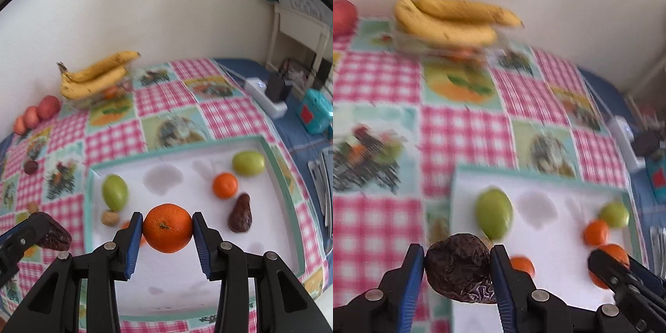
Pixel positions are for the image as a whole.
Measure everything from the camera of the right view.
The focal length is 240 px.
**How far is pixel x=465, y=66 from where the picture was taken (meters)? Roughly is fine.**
0.37 meters

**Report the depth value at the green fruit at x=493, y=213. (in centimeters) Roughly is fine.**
22 centimeters

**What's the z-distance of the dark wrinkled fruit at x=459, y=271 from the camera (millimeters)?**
101 millimeters

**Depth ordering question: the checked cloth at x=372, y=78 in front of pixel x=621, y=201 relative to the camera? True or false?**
true

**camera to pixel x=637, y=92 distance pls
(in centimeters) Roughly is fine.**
64 centimeters

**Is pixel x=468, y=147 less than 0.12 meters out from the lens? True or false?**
false

